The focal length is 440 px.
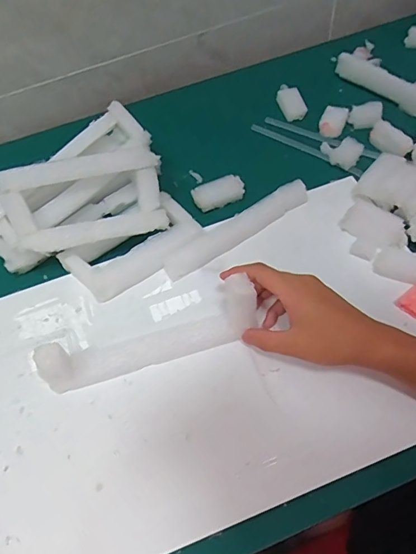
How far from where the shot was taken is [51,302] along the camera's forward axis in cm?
47.6

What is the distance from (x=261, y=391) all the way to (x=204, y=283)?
0.137 metres

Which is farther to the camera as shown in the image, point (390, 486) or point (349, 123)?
point (349, 123)

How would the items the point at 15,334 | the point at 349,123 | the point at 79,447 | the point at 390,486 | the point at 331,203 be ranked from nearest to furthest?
the point at 390,486 → the point at 79,447 → the point at 15,334 → the point at 331,203 → the point at 349,123

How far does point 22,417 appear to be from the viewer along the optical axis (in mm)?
419

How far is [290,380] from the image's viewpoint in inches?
16.61

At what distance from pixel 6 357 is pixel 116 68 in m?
0.429

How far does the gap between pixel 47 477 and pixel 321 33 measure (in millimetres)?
760

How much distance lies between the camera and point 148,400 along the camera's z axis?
0.428m

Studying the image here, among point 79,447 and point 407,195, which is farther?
point 407,195

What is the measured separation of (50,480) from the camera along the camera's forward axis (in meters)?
0.395

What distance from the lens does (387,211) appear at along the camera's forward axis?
480 millimetres

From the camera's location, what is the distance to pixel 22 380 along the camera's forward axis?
0.437 meters

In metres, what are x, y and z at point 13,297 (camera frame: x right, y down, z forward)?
(-0.216, 0.023, 0.485)

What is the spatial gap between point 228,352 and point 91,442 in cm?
15.4

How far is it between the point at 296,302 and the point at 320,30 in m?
0.564

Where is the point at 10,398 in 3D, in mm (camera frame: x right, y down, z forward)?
(-193, 119, 429)

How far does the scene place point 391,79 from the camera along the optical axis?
0.599 m

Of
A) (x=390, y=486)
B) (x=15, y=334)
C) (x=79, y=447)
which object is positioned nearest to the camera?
(x=390, y=486)

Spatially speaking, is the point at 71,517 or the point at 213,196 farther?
the point at 213,196

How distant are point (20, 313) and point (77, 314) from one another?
0.205 feet

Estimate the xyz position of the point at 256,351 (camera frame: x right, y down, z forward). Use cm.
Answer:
(4.8, 7.4, 43.3)

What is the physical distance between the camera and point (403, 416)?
39.8 centimetres
